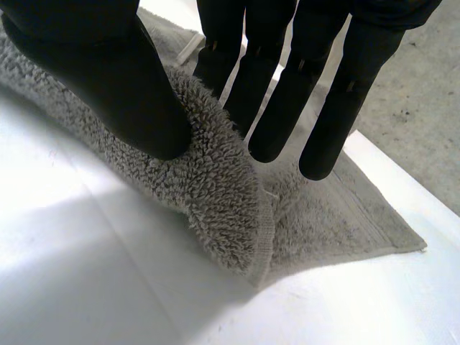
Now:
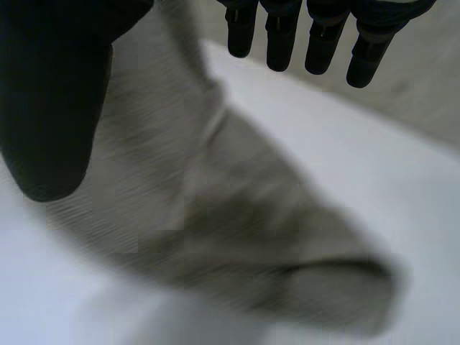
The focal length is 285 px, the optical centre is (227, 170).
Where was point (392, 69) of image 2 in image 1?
[407, 89]
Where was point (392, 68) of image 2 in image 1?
[408, 88]
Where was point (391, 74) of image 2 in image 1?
[404, 95]
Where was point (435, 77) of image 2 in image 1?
[453, 110]
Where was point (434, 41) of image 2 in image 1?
out of view
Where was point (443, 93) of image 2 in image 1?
[457, 130]
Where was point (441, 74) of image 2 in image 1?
out of view
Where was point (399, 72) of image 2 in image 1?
[414, 94]
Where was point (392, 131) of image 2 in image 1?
[389, 159]
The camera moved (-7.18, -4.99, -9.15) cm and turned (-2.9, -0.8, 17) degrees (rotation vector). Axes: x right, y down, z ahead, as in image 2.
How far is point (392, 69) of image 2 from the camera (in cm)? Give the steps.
Same point in image 1: (407, 89)
Lens distortion: small
Without the rotation = (407, 89) rotated by (2.9, 0.8, -17) degrees = (382, 21)
Parallax in y = 21 − 69 = -48 px
Pixels from centre = 21 − 170 = -149 px
Depth = (focal length × move down − pixels from centre × move ahead) / parallax = (285 × (-4.99) − (-149) × (-9.15)) / (-48) = (-1422.15 − 1363.35) / (-48) = -2785.5 / (-48) = 58.0 cm
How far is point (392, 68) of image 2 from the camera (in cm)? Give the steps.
Same point in image 1: (408, 88)
Lens distortion: small
Without the rotation = (408, 88) rotated by (2.9, 0.8, -17) degrees = (382, 20)
Parallax in y = 20 − 68 = -48 px
Pixels from centre = 20 − 170 = -150 px
Depth = (focal length × move down − pixels from centre × move ahead) / parallax = (285 × (-4.99) − (-150) × (-9.15)) / (-48) = (-1422.15 − 1372.5) / (-48) = -2794.65 / (-48) = 58.2 cm
